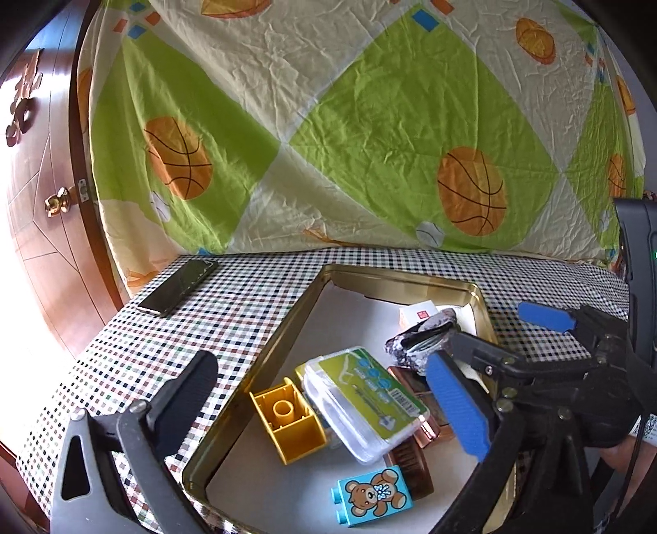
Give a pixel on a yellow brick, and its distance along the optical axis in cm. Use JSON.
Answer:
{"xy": [287, 423], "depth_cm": 14.3}

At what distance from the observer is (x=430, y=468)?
131 millimetres

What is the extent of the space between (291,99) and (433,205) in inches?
11.02

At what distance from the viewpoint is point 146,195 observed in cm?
38.7

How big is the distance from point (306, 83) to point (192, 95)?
19.2 centimetres

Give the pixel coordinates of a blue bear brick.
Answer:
(372,497)

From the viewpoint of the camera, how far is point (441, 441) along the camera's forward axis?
0.468ft

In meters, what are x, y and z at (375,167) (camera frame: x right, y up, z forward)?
(0.083, 0.174, 0.353)

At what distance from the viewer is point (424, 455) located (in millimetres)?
141

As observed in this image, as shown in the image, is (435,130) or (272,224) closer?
(435,130)

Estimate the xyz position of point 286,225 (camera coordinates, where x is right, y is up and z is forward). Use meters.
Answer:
(-0.060, 0.096, 0.424)

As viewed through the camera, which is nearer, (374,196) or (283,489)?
(283,489)

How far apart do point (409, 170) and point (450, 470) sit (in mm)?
383

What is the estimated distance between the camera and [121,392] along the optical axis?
7.40 inches

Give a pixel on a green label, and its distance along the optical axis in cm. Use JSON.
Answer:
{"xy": [366, 402], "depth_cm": 13.2}

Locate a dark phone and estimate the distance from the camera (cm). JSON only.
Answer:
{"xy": [178, 285], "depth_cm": 36.2}

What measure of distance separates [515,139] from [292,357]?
0.490 meters

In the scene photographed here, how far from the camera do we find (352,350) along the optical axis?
0.168 metres

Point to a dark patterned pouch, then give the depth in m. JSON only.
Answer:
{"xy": [422, 341], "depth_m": 0.178}

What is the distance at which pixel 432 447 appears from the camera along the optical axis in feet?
0.478

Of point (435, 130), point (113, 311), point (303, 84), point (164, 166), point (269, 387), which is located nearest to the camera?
point (269, 387)

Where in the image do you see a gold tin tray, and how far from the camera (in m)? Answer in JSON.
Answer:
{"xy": [287, 328], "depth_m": 0.233}

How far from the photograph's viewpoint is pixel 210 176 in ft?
1.210
